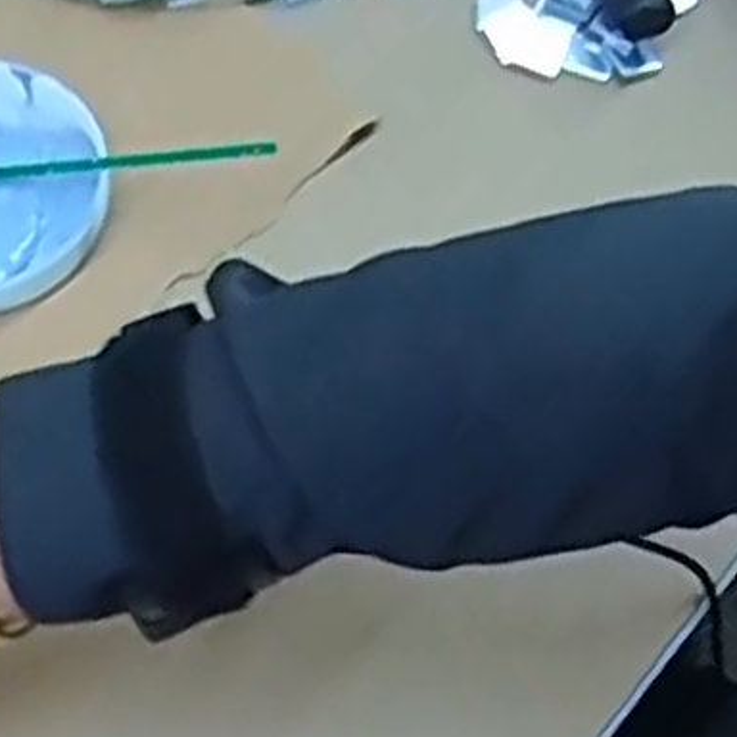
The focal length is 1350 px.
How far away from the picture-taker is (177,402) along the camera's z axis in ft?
1.051

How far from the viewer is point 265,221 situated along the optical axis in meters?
0.515

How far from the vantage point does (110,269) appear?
1.640 feet

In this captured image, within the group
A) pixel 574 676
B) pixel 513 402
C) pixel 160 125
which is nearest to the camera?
pixel 513 402

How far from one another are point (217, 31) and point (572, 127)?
14.9cm

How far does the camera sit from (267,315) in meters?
0.332

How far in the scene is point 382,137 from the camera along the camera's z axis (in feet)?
1.741

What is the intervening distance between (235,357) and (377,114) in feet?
0.758

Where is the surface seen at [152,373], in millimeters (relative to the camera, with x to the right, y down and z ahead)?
(-51, 1, 327)

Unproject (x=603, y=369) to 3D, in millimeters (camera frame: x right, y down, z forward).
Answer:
(52, 0, 300)

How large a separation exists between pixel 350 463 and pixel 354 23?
28.8cm

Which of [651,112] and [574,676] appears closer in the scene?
[574,676]

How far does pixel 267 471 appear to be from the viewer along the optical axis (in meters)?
0.315

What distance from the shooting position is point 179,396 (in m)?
0.321

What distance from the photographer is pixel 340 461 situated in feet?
1.029

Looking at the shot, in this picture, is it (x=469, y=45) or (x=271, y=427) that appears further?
(x=469, y=45)

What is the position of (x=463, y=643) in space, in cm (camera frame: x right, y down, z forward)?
(3.1, 9.0, 44.8)

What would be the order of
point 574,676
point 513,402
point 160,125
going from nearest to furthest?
point 513,402
point 574,676
point 160,125

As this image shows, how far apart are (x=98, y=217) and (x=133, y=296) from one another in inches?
1.22

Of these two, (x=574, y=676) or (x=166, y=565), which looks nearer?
(x=166, y=565)

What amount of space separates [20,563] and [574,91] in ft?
1.051

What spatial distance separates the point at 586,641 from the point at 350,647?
0.254 feet

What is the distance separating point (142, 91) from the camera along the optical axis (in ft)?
1.738
